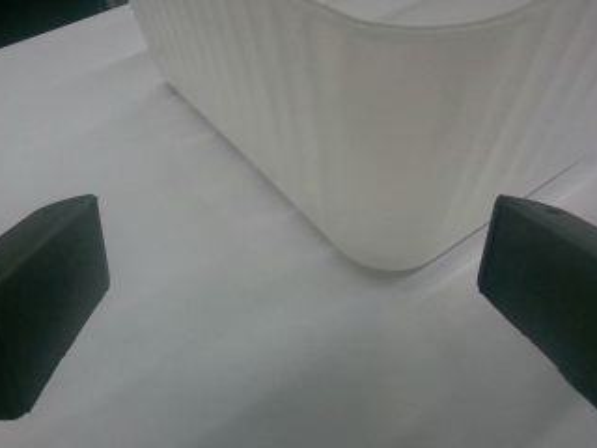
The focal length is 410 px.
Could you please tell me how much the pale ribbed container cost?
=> I'm afraid the photo doesn't show what it cost, so I can't tell.
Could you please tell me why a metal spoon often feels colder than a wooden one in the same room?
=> Metal conducts heat away from your hand faster than wood does.
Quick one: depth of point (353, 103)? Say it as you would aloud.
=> ninety-nine millimetres
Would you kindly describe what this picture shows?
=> A pale, ribbed container with a rounded corner sits on a plain white surface, with two dark gripper fingers at the left and right edges of the view.
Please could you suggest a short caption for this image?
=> Pale ribbed container between dark gripper fingers
